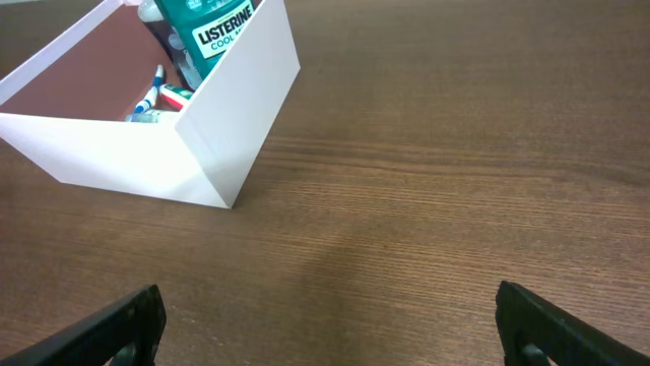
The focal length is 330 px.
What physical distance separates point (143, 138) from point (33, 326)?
15.9 cm

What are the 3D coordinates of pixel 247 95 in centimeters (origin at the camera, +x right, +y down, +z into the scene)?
(-6.0, -7.0, 26.5)

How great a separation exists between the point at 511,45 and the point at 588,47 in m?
0.066

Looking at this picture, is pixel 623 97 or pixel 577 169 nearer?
pixel 577 169

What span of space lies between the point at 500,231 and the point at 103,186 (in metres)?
0.330

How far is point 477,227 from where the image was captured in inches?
8.67

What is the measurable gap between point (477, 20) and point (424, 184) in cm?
24.7

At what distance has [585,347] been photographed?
6.3 centimetres

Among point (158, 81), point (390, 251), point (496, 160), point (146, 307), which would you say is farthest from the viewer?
point (158, 81)

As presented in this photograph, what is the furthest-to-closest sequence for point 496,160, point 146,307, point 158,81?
point 158,81 > point 496,160 > point 146,307

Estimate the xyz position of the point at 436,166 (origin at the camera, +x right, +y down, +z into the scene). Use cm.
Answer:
(8.9, -1.2, 25.7)

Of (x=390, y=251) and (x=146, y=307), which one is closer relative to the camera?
(x=146, y=307)

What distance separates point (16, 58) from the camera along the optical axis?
529mm

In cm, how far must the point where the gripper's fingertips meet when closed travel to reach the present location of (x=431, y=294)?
12.8

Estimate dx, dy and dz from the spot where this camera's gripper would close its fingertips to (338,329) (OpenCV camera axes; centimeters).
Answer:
(1.0, 5.3, 10.1)

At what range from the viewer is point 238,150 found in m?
0.262

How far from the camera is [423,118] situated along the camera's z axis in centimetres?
29.1

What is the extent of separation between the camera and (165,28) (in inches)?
11.52

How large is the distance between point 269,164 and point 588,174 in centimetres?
24.1

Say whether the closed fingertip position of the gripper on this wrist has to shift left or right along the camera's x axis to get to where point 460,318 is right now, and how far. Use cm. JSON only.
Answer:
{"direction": "right", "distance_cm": 8.0}

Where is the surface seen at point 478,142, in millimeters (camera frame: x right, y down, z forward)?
(126, -31, 264)

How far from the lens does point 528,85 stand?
29.4cm

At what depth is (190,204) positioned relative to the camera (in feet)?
0.904

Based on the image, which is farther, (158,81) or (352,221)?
(158,81)

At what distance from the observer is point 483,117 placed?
0.280 metres

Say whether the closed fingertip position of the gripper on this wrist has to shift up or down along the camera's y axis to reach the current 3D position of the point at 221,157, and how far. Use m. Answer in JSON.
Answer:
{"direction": "up", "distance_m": 0.053}

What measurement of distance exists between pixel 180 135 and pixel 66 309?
0.522 feet
